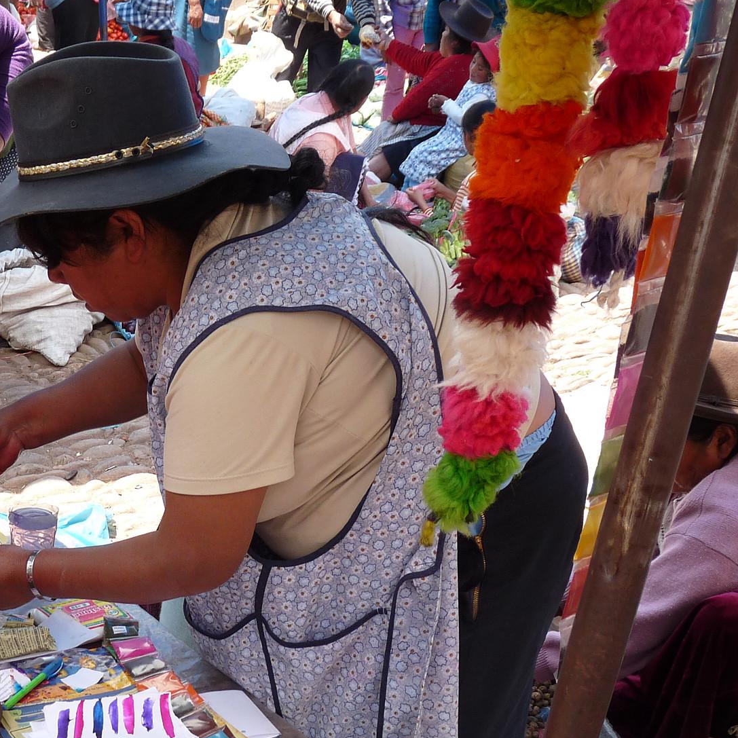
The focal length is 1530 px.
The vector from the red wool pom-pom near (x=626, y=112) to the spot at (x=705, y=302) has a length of 30 centimetres.
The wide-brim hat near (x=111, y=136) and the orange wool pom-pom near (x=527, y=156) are 44 centimetres apart.
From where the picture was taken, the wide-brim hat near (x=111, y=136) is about 152 centimetres away.
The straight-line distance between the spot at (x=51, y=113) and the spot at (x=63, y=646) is 60 centimetres.
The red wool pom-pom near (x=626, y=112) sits 120 centimetres from the camera.
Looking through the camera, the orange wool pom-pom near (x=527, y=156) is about 128 centimetres away.
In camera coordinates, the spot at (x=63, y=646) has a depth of 177 centimetres.
